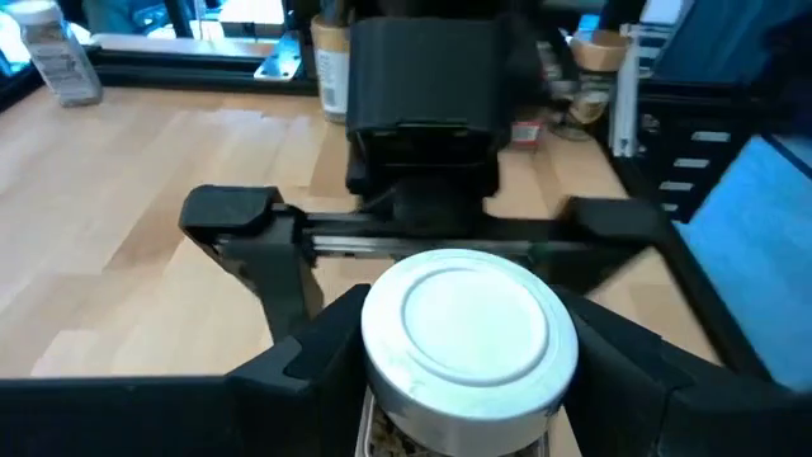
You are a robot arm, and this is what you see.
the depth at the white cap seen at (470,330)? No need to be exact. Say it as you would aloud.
Eight centimetres.
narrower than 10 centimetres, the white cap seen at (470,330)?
Yes.
